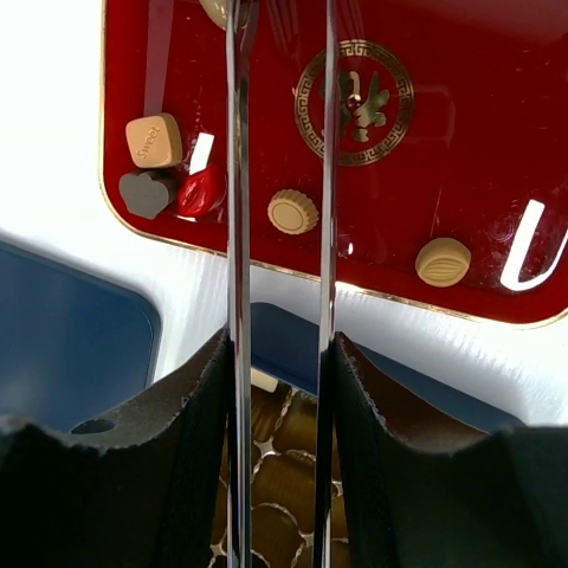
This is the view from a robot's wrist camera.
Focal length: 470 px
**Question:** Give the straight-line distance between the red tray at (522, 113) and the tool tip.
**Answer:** The straight-line distance between the gripper tips and the red tray is 14.6cm.

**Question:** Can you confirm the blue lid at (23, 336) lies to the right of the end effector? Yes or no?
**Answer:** No

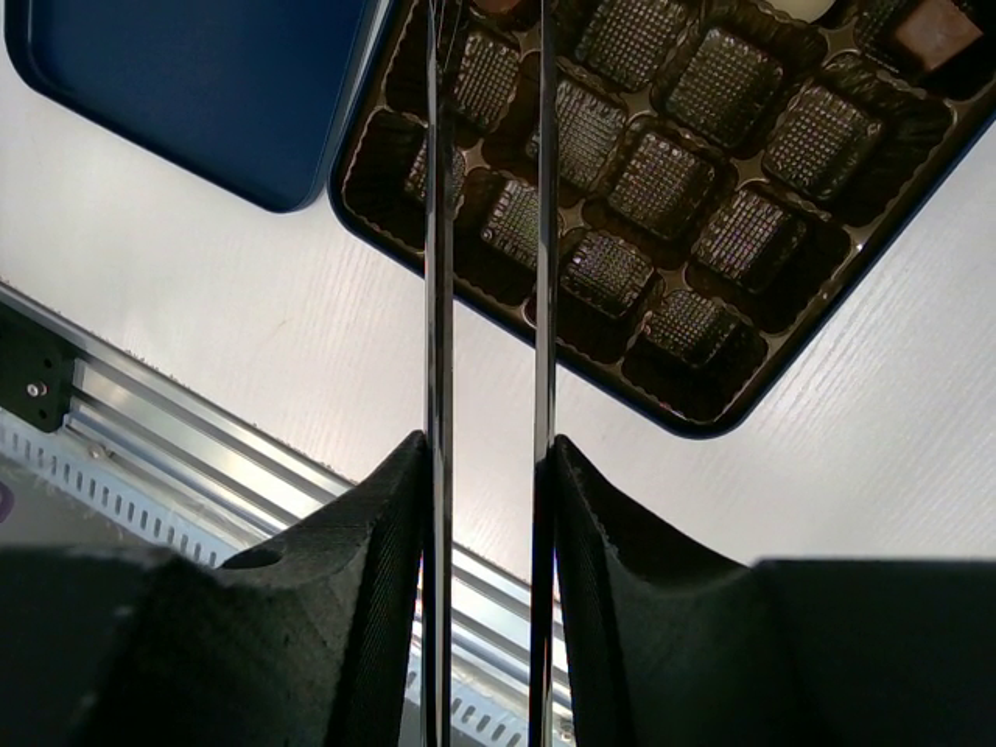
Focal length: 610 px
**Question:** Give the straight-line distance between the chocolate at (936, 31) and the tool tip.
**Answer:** The straight-line distance between the gripper tips and the chocolate at (936, 31) is 18.5cm.

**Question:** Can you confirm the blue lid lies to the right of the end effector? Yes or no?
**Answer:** No

